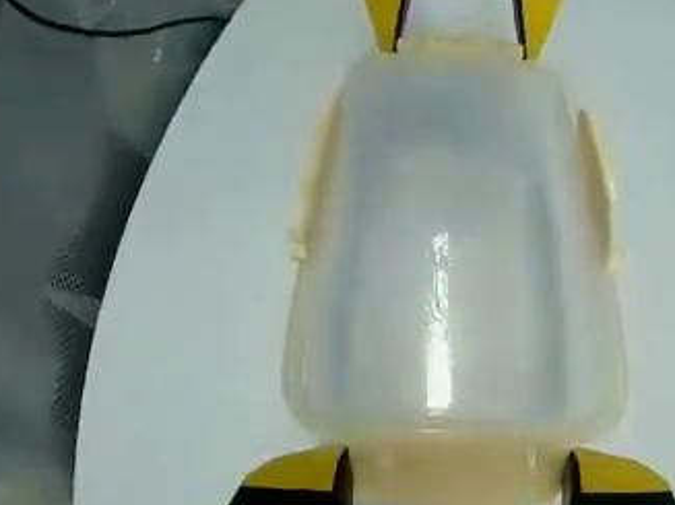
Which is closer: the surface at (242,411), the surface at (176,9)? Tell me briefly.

The surface at (242,411), by the look of it.

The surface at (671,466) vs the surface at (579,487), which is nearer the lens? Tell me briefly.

The surface at (579,487) sits closer.

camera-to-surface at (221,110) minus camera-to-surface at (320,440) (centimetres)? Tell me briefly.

It's 12 cm farther away.

